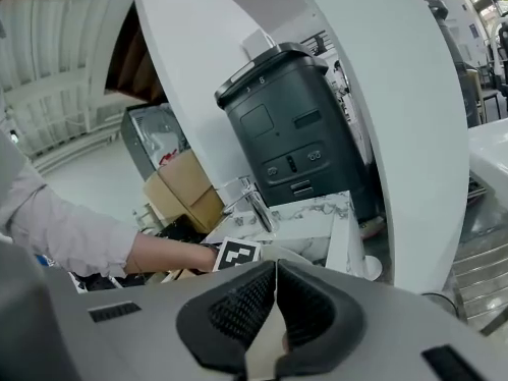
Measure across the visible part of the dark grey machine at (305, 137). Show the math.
True span: about 52.9 cm
Edge pixels: (248, 159), (346, 123)
Span in the image = sqrt((346 - 248)^2 + (159 - 123)^2) = 104 px
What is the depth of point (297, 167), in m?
0.731
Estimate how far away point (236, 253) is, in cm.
23.4
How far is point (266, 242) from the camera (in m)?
0.405
